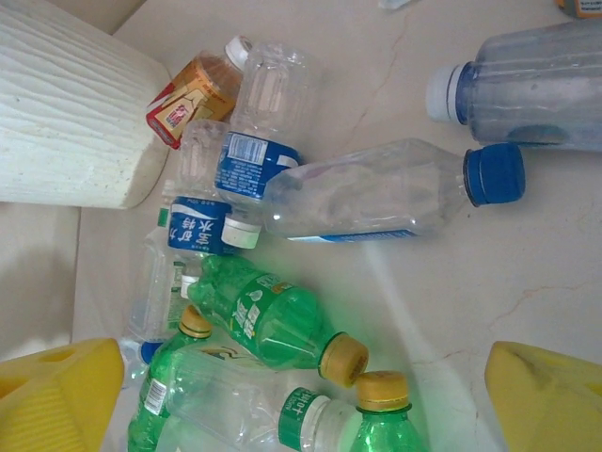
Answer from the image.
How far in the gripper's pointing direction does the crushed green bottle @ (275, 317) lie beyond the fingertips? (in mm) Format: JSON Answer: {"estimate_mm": 125}
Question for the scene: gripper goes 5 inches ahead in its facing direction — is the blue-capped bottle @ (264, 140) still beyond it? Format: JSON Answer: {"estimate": true}
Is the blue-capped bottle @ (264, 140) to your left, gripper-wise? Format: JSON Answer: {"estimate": true}
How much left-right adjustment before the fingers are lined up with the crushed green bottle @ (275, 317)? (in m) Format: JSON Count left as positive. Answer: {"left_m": 0.019}
